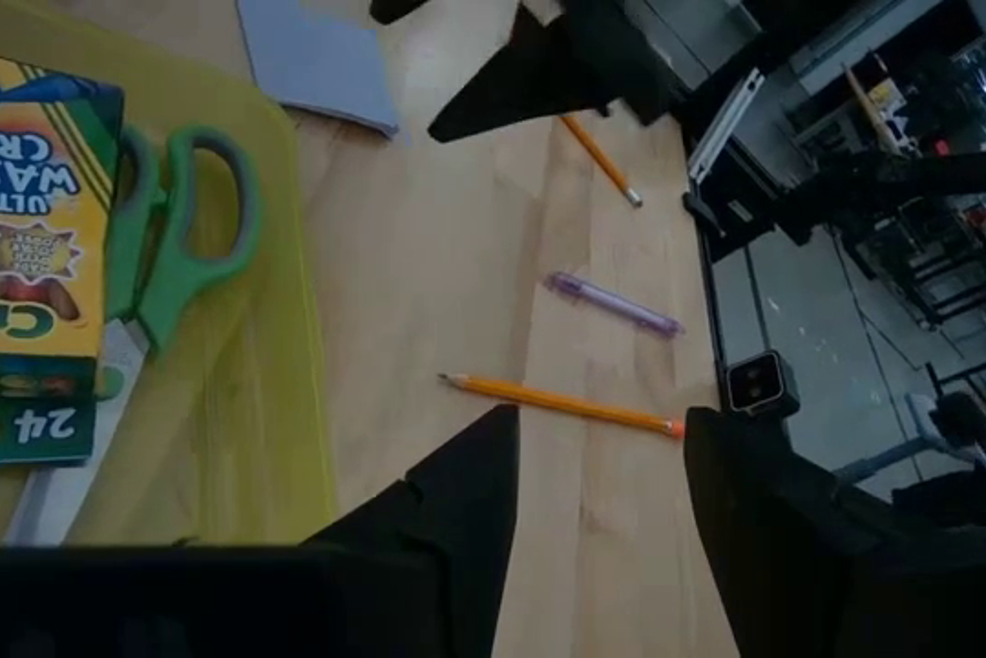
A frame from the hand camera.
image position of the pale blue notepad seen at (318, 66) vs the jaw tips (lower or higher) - higher
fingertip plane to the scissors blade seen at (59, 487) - 5 centimetres
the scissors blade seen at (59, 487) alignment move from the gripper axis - 16 centimetres to the left; 5 centimetres down
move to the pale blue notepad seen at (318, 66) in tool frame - 14 centimetres to the left; 8 centimetres up; 27 centimetres forward
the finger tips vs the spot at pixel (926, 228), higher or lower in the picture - lower
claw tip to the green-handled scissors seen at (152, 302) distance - 18 centimetres
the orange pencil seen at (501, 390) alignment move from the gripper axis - 4 centimetres to the left; 8 centimetres down
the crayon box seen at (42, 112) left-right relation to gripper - left
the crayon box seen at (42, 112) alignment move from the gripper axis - 17 centimetres to the left; 6 centimetres up
